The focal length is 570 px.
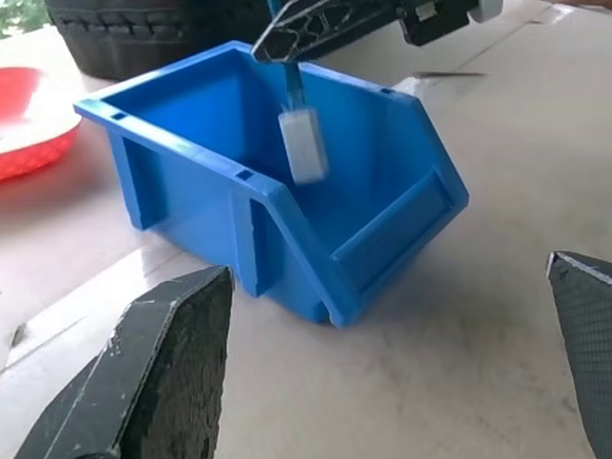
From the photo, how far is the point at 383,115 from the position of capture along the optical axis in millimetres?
279

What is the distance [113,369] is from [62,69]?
0.555m

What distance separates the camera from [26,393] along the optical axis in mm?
245

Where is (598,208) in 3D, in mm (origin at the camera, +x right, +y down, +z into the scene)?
(180, -13, 338)

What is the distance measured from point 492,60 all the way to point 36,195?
1.355 ft

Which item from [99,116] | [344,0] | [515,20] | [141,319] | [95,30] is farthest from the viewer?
[515,20]

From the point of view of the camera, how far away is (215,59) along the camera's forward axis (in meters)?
0.344

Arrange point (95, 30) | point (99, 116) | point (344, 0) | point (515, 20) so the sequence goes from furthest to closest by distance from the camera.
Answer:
point (515, 20)
point (95, 30)
point (99, 116)
point (344, 0)

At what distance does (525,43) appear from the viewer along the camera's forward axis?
22.66 inches

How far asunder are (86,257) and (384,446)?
0.648 ft

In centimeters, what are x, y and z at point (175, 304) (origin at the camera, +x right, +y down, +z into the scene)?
(-1.8, 1.0, 7.8)

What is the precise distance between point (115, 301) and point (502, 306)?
0.194 meters

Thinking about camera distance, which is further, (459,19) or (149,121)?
(149,121)

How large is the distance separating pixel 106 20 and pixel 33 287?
231 mm

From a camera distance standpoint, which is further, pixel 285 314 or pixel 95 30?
pixel 95 30

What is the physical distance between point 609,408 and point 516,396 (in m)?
0.168

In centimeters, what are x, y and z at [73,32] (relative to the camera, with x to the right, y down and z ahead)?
(-17.9, -15.3, 45.5)

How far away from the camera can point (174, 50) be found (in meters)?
0.427

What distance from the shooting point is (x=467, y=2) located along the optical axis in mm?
230

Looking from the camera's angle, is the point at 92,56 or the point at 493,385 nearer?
the point at 493,385

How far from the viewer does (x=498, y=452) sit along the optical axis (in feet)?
0.695

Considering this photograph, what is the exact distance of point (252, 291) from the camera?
0.859ft

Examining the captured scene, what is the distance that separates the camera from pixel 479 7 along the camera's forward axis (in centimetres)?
22.9
